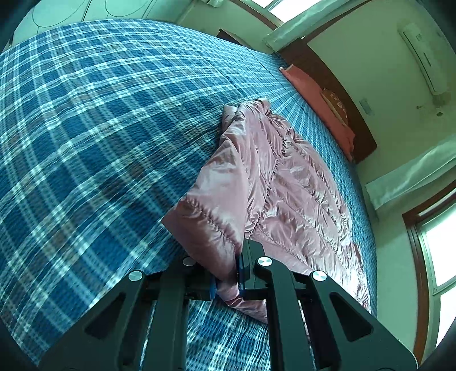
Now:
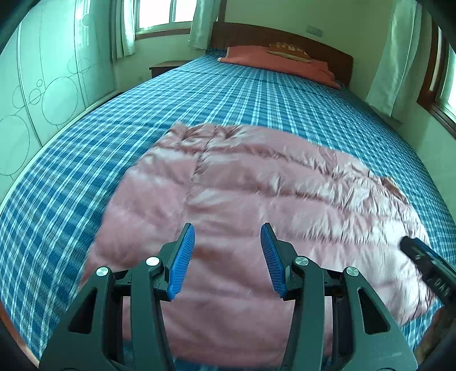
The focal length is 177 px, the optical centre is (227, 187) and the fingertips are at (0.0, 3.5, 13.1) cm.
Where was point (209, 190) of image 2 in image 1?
[288, 172]
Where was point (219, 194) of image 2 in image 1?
[294, 180]
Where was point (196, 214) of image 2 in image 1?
[278, 183]
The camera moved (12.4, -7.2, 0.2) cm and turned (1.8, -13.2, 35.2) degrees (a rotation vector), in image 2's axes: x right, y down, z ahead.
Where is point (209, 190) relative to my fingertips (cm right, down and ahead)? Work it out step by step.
In image 1: (288, 172)
Lens distortion: small
Without the rotation = (288, 172) rotated by (-1.8, 13.2, -35.2) degrees = (314, 128)
Parallax in x = 314 - 209 = 105 px
Pixels from centre = 314 - 227 = 87 px
Depth = (focal length * move right - pixels from centre * move ahead) / parallax = (177 * 12.4 - 87 * 0.2) / 105 = (2194.8 - 17.4) / 105 = 2177.4 / 105 = 20.7 cm
Right of the camera = (x - centre x) * depth / focal length = (209 - 227) * 20.7 / 177 = -2.1 cm
Down from the camera = (y - centre y) * depth / focal length = (190 - 187) * 20.7 / 177 = 0.4 cm
From the fingertips = (right, down, depth) - fingertips = (-2.1, 0.4, 20.7) - (0.0, 3.5, 13.1) = (-2.1, -3.1, 7.6) cm
Is that point where the fingertips would close? no
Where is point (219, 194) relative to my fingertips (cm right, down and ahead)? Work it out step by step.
In image 1: (294, 180)
Lens distortion: small
Without the rotation = (294, 180) rotated by (-1.8, 13.2, -35.2) degrees = (325, 130)
Parallax in x = 325 - 219 = 106 px
Pixels from centre = 325 - 227 = 98 px
Depth = (focal length * move right - pixels from centre * move ahead) / parallax = (177 * 12.4 - 98 * 0.2) / 106 = (2194.8 - 19.6) / 106 = 2175.2 / 106 = 20.5 cm
Right of the camera = (x - centre x) * depth / focal length = (219 - 227) * 20.5 / 177 = -0.9 cm
Down from the camera = (y - centre y) * depth / focal length = (194 - 187) * 20.5 / 177 = 0.8 cm
From the fingertips = (right, down, depth) - fingertips = (-0.9, 0.8, 20.5) - (0.0, 3.5, 13.1) = (-0.9, -2.7, 7.4) cm
Is that point where the fingertips would close? no
